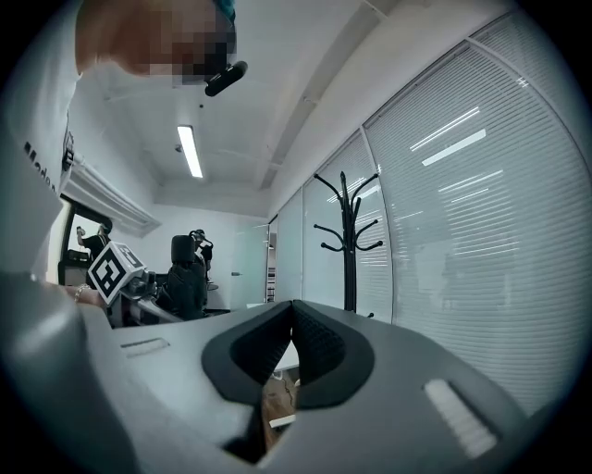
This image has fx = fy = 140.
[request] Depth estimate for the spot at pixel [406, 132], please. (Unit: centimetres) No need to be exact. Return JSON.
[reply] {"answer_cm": 73}
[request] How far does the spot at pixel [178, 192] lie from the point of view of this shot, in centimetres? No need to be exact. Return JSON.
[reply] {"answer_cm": 319}
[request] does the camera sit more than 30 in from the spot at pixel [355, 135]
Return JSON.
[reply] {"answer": true}
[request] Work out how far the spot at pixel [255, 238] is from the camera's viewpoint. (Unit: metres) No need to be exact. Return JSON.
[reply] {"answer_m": 3.75}
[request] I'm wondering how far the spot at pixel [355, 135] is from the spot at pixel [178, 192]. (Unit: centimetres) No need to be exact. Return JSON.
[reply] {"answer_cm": 440}
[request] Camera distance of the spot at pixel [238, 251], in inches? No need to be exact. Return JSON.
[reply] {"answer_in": 139}
